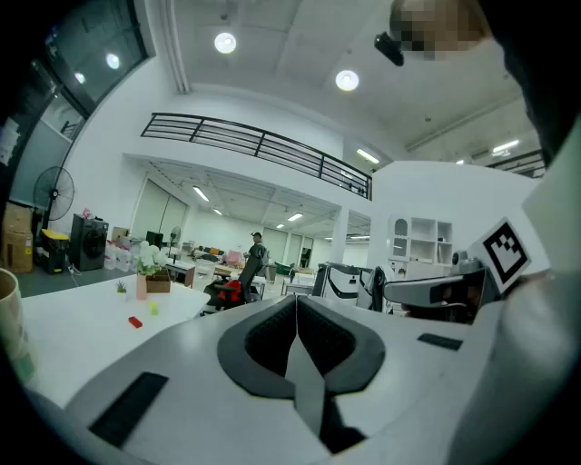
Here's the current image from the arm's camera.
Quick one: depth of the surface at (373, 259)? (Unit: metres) 2.87 m
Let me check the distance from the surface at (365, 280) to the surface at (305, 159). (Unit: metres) 2.85 m
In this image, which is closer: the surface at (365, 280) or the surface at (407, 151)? the surface at (365, 280)
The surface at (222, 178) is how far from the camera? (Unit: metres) 3.06 m
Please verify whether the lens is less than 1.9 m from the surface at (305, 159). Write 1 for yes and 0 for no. 0
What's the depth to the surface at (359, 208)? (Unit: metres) 3.13 m
